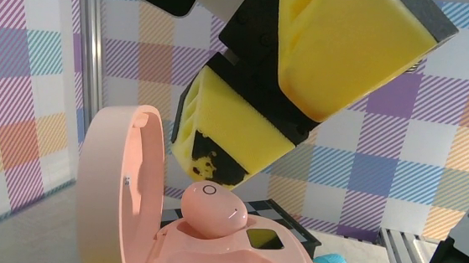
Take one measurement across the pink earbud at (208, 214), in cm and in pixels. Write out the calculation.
Actual size ~ 1.6 cm
Edge pixels: (194, 229), (231, 192)
Size in pixels = sqrt((231 - 194)**2 + (229 - 192)**2) = 52 px
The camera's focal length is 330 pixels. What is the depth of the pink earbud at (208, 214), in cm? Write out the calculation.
Distance = focal length * actual size / size in pixels = 330 * 1.6 / 52 = 10.2 cm
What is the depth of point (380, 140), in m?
0.69
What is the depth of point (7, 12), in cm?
58.8
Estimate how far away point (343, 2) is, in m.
0.08
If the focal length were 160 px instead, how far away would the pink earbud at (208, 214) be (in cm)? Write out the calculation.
Distance = focal length * actual size / size in pixels = 160 * 1.6 / 52 = 4.9 cm
